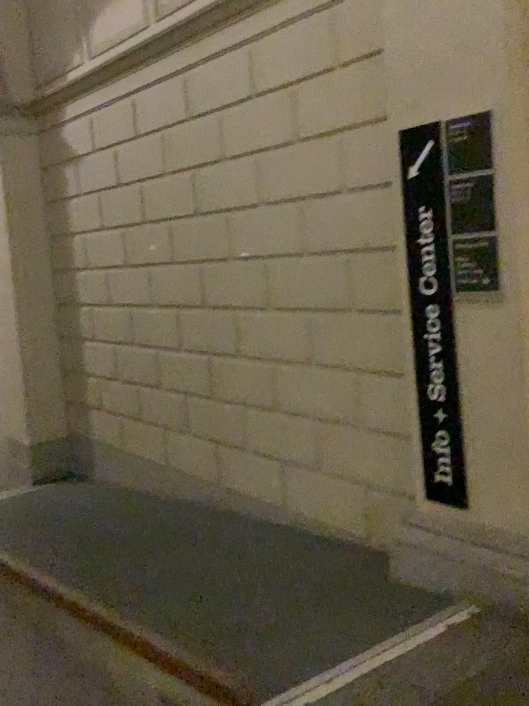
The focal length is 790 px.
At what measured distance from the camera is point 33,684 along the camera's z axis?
3.47 meters

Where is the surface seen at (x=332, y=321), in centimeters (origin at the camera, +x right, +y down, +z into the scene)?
(33, -15, 380)

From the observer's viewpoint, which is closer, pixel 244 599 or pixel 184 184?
pixel 244 599

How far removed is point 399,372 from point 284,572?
105 cm

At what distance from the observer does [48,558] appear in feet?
13.8

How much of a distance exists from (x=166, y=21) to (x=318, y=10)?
1.41 meters

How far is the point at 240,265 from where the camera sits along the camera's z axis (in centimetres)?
436

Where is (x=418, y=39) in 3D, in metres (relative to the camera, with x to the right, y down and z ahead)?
(0.59, -1.19, 2.93)

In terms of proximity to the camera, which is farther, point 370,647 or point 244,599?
point 244,599

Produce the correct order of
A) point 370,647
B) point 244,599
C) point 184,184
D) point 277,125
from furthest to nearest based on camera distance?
point 184,184, point 277,125, point 244,599, point 370,647

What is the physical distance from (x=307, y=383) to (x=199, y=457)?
127 cm

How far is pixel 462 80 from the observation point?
2.81 m

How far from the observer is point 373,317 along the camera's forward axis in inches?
141

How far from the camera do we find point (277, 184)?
400 centimetres

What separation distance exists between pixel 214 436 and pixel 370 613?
1.95m

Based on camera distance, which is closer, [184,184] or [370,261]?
[370,261]

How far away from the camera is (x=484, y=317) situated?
2.90 m

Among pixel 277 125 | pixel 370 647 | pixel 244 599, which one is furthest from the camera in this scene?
pixel 277 125

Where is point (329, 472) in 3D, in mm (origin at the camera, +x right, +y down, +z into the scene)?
(324, 597, 3986)

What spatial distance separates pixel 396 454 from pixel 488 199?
1307 millimetres

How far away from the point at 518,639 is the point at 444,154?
5.69ft

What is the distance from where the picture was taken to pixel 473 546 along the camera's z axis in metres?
3.04

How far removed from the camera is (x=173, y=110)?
15.4ft
